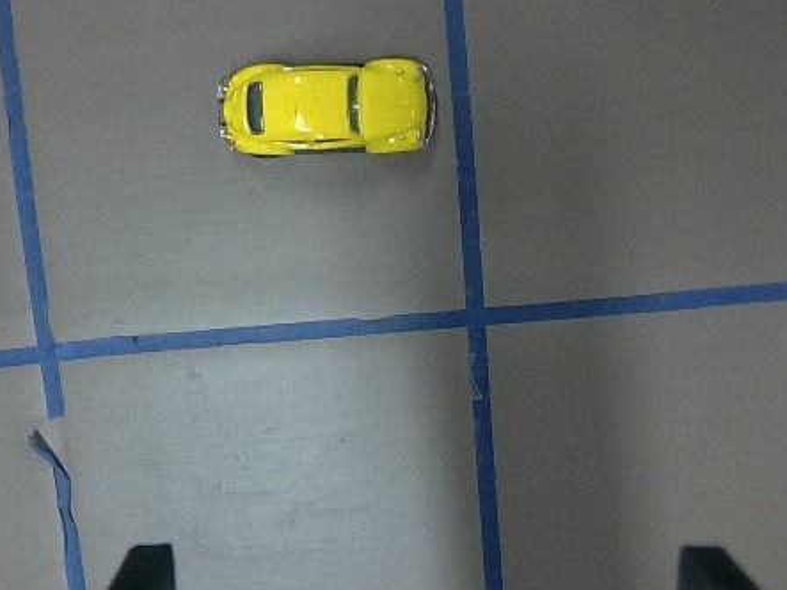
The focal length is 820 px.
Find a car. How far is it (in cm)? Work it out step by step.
Location: (373, 107)
Endpoints: (221, 110), (434, 104)
Span in pixels = √((434 − 221)² + (110 − 104)²) = 213 px
Physical span ≈ 11.1 cm
Distance = focal length × physical span / span in pixels = 820 × 11.1 / 213 = 42.7 cm
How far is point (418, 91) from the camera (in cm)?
42.5
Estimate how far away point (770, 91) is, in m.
0.439
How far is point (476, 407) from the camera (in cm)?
46.4
